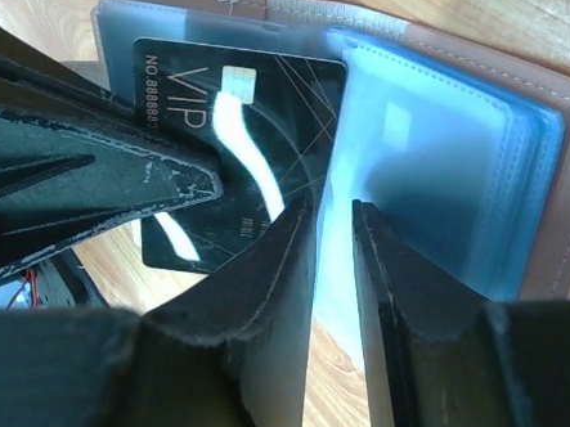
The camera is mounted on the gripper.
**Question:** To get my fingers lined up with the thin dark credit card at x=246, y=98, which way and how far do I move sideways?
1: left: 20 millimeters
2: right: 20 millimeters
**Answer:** 1

